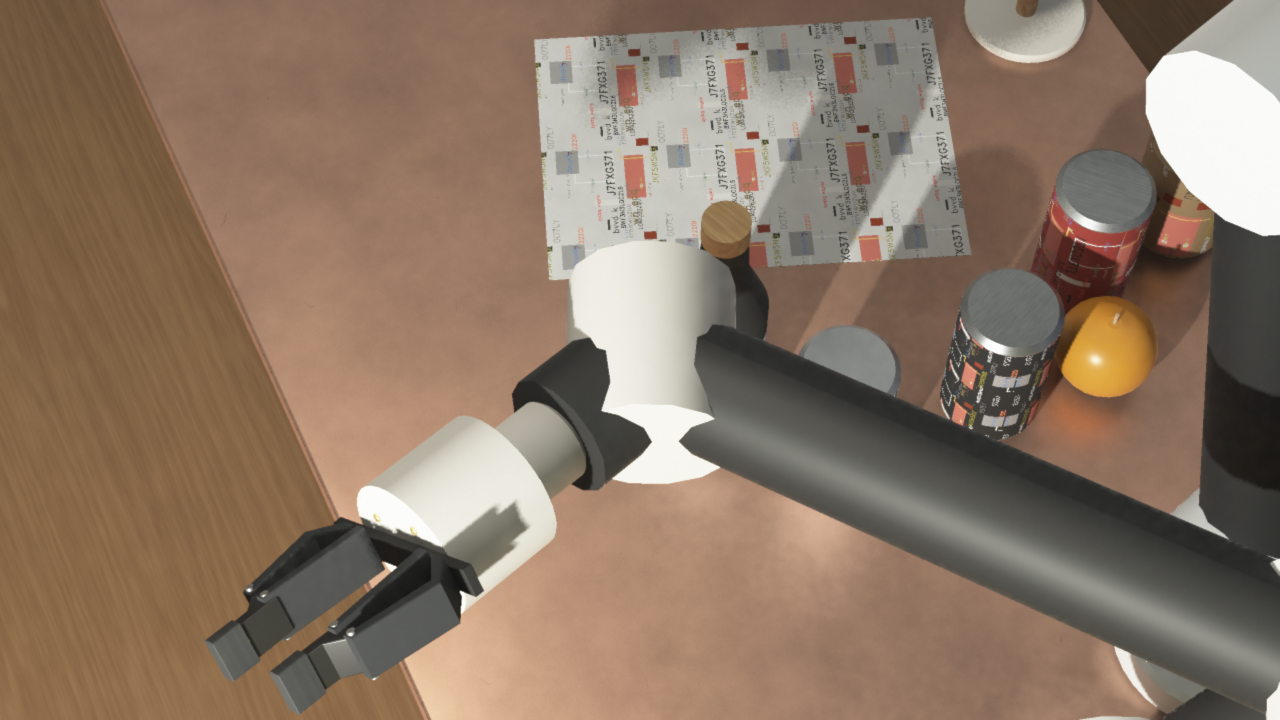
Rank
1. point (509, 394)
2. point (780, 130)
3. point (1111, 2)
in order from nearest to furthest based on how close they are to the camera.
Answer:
point (509, 394)
point (780, 130)
point (1111, 2)

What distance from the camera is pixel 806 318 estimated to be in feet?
5.286

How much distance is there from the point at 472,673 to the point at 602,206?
1.193ft

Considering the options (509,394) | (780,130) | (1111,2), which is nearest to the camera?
(509,394)

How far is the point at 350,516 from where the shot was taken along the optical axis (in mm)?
1535

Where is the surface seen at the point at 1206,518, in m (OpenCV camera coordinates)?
(0.325, 0.091, 1.337)

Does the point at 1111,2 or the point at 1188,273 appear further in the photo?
the point at 1111,2

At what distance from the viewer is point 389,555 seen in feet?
3.876

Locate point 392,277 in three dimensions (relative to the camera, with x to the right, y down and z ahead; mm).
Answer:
(-173, -58, 1627)

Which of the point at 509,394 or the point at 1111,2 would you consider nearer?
the point at 509,394

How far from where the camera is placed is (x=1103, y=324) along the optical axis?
5.043 ft

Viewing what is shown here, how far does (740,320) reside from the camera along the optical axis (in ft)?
4.698

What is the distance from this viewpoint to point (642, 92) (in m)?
1.706

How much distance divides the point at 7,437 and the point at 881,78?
1.097 m

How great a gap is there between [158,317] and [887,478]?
1.433 metres

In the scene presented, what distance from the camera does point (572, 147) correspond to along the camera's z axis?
1.681 meters

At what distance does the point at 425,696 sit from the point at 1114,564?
51.9cm

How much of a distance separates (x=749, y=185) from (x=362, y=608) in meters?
0.636

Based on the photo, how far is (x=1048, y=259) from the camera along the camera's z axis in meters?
1.569

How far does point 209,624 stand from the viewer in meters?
2.277

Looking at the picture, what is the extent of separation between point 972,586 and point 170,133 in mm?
661

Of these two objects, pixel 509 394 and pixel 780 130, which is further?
pixel 780 130

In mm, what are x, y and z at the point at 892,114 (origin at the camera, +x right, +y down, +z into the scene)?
(184, -179, 1697)
